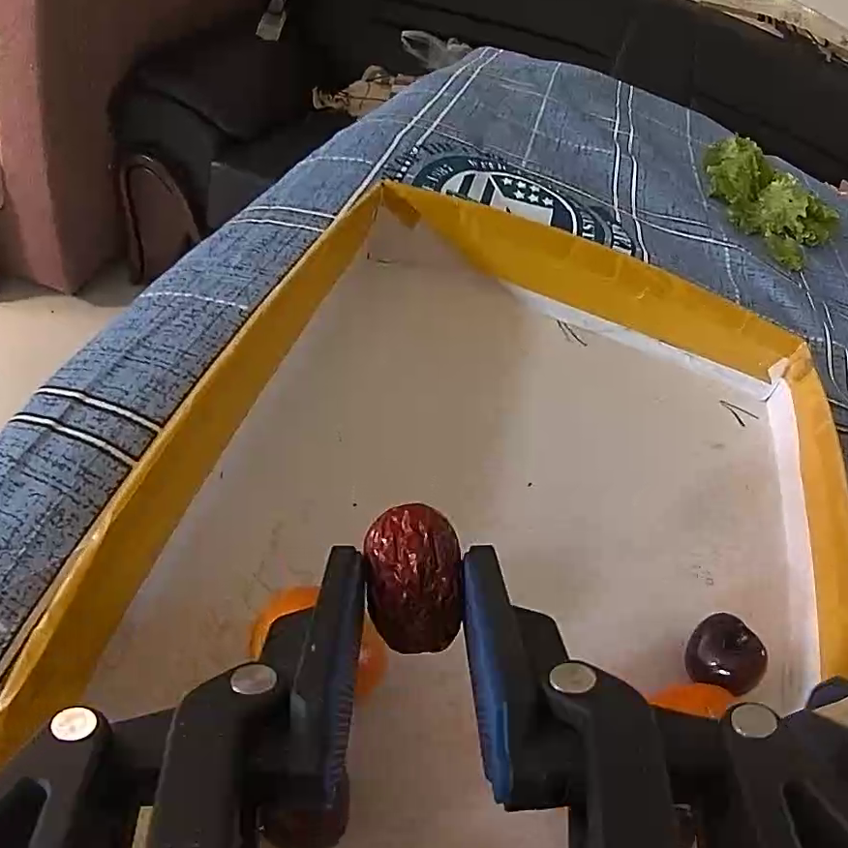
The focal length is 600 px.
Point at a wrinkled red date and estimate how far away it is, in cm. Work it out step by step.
Location: (408, 545)
Edges: (409, 504), (416, 651)
Apparent size = sqrt((416 - 409)^2 + (651 - 504)^2) = 147 px
Actual size ≈ 3.0 cm
Distance from the camera = focal length * actual size / apparent size = 600 * 3.0 / 147 = 12.2 cm
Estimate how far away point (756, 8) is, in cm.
112.1
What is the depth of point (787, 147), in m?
1.15
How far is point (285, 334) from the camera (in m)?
0.22
